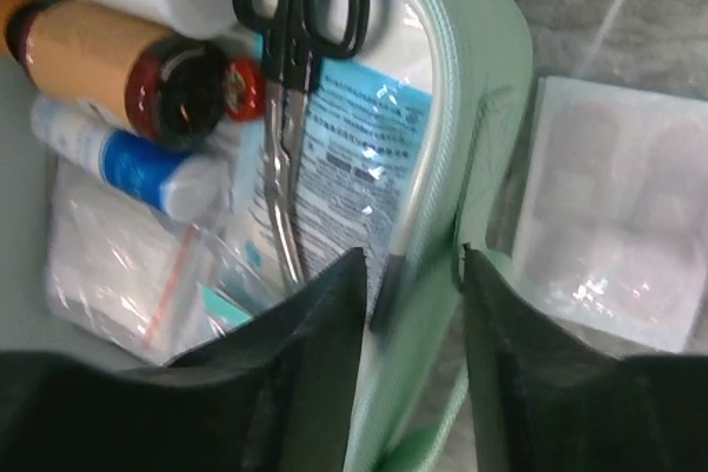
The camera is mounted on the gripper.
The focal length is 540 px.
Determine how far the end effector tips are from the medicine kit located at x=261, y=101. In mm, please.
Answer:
About 103 mm
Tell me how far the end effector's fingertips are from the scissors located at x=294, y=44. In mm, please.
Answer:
About 92 mm
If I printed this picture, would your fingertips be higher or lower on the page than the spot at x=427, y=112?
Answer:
Lower
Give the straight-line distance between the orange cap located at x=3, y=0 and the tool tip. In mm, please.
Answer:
About 207 mm
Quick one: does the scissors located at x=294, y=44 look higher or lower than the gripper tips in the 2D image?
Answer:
Higher
